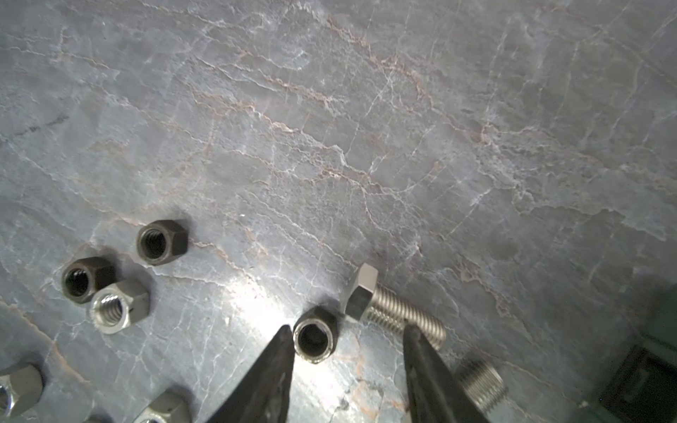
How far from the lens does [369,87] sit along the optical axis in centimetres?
12.9

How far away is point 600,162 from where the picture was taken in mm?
116

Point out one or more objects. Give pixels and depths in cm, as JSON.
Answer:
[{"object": "silver hex bolt", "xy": [396, 311], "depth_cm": 11.8}, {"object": "grey marbled tabletop", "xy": [329, 128], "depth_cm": 13.1}, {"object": "dark nut", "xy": [315, 338], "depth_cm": 12.6}, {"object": "silver nut", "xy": [117, 307], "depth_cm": 13.8}]

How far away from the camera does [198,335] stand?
0.446 feet

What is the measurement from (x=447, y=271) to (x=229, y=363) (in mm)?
128

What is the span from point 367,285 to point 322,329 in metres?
0.033

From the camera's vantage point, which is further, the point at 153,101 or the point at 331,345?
the point at 153,101

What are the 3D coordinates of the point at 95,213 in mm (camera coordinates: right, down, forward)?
(-153, 5, 146)

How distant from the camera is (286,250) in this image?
0.132 m

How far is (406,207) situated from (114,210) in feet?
0.570

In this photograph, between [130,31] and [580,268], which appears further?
[130,31]

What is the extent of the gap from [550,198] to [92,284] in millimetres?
245

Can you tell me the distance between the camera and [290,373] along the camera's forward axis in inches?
3.40

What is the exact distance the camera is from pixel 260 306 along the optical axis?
0.132 meters

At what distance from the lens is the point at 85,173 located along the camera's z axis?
148mm

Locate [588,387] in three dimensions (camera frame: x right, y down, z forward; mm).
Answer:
(116, 81, 113)

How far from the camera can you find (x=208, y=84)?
14.0 centimetres
